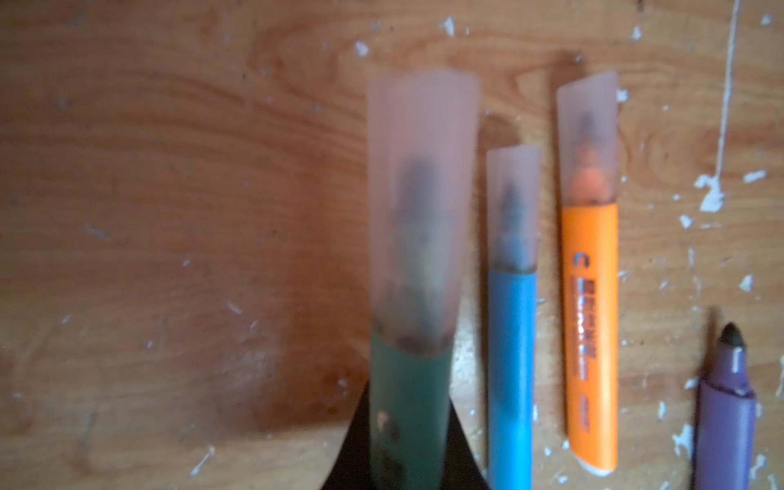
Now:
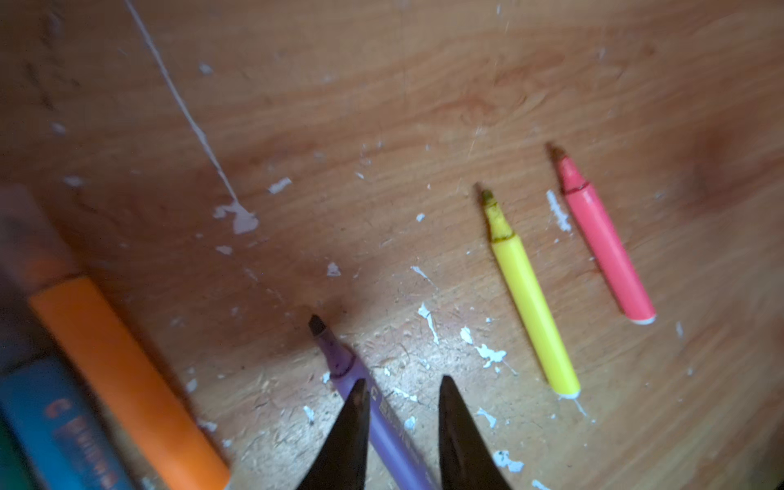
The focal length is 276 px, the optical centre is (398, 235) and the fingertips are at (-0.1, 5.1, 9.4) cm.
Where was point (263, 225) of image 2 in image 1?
[723, 211]
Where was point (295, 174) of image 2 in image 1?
[771, 170]
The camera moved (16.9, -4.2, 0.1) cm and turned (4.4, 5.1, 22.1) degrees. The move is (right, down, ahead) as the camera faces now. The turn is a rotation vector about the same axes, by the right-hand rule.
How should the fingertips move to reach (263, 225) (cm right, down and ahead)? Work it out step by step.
Match in image 1: (723, 211)
Lens distortion: small
Without the rotation = (723, 211) rotated by (-4.4, -5.1, -22.1) degrees = (640, 130)
Parallax in x = 640 - 263 = 377 px
Pixels from centre = 640 - 398 = 242 px
Depth = (focal length * move right - pixels from centre * move ahead) / parallax = (276 * 16.9 - 242 * 0.1) / 377 = (4664.4 - 24.2) / 377 = 4640.2 / 377 = 12.3 cm
Right of the camera = (x - centre x) * depth / focal length = (263 - 398) * 12.3 / 276 = -6.0 cm
Down from the camera = (y - centre y) * depth / focal length = (225 - 235) * 12.3 / 276 = -0.4 cm
Offset = (right, down, depth) - fingertips = (-6.0, -0.4, 12.3) - (-0.1, 5.1, 9.4) = (-5.9, -5.5, 2.9) cm
Would the fingertips close on that exact spot? no
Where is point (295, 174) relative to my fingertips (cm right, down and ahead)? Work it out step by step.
Match in image 1: (771, 170)
Lens distortion: small
Without the rotation = (771, 170) rotated by (-4.4, -5.1, -22.1) degrees = (660, 83)
Parallax in x = 660 - 295 = 365 px
Pixels from centre = 660 - 398 = 262 px
Depth = (focal length * move right - pixels from centre * move ahead) / parallax = (276 * 16.9 - 262 * 0.1) / 365 = (4664.4 - 26.2) / 365 = 4638.2 / 365 = 12.7 cm
Right of the camera ~ -4.7 cm
Down from the camera ~ -2.6 cm
Offset = (right, down, depth) - fingertips = (-4.7, -2.6, 12.7) - (-0.1, 5.1, 9.4) = (-4.6, -7.7, 3.3) cm
Would the fingertips close on that exact spot? no
